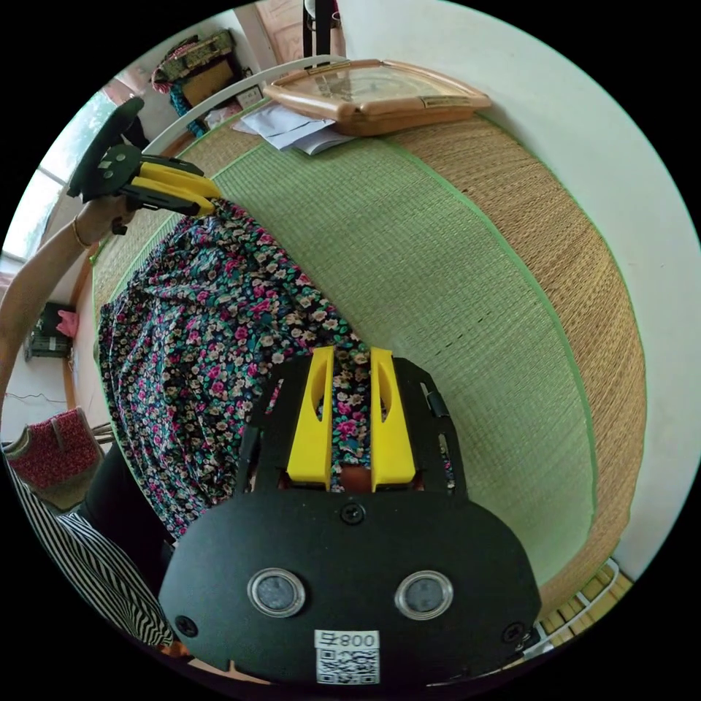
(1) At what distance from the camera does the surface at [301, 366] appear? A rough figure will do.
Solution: 4 inches
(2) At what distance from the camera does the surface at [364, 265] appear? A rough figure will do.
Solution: 6 inches
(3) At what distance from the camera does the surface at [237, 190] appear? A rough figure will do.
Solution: 6 inches
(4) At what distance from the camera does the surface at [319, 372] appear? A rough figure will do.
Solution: 4 inches
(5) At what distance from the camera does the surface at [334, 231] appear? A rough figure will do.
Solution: 6 inches
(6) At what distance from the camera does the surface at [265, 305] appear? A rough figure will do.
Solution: 6 inches
